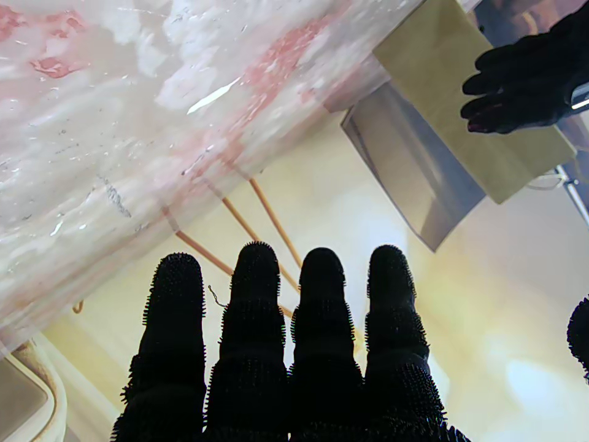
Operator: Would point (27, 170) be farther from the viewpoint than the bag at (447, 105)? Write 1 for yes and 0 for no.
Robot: 0
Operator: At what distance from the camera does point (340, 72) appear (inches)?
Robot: 16.4 in, roughly.
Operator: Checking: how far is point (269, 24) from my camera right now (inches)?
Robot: Around 8.0 in.
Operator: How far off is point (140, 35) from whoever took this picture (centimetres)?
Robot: It's roughly 14.4 cm from the lens.
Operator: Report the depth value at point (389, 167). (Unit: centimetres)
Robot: Looks like 76.9 cm.
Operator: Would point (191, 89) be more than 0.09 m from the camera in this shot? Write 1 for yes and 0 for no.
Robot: 1
